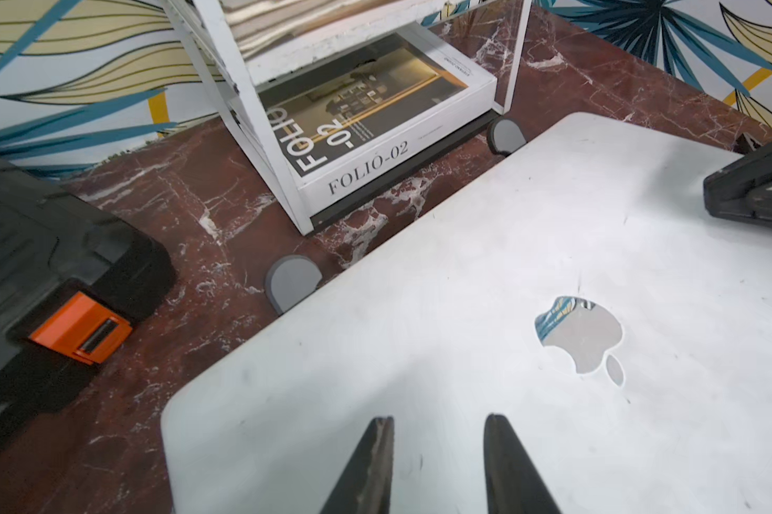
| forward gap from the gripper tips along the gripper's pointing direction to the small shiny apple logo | 62 millimetres |
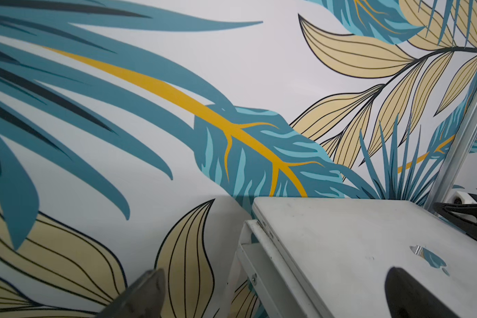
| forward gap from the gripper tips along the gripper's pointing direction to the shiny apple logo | 107 millimetres |
